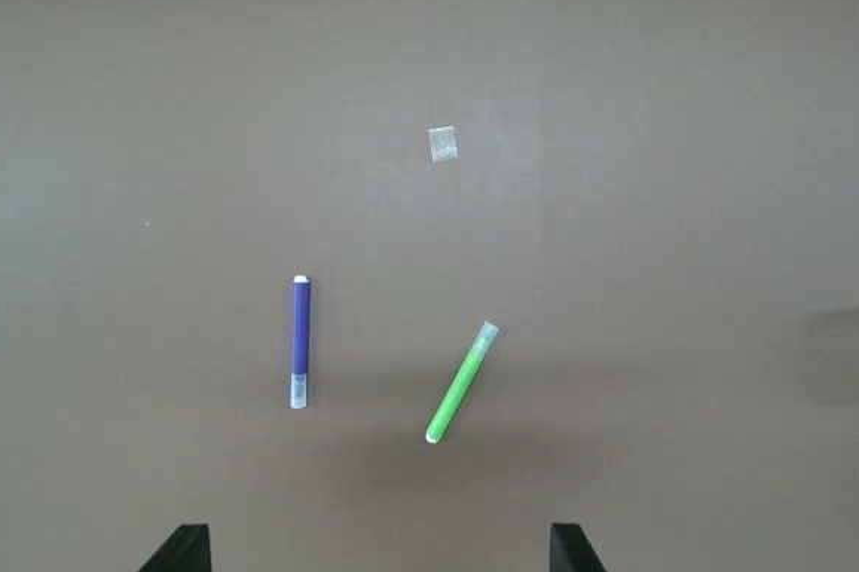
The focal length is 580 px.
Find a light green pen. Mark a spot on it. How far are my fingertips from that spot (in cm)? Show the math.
Where the fingertips would meet: pixel (381, 537), depth: about 16.4 cm
Light green pen: pixel (474, 358), depth: about 56.1 cm
Forward = object depth - fingertip depth = 56.1 - 16.4 = 39.7 cm
Right of the fingertips: about 6.6 cm
Down from the fingertips: about -2.5 cm
Distance = sqrt(forward^2 + right^2 + down^2) = sqrt(39.7^2 + 6.6^2 + (-2.5)^2) = 40.3 cm
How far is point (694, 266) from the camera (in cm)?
53.8
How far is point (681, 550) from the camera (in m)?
0.578
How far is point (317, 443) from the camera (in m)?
0.592
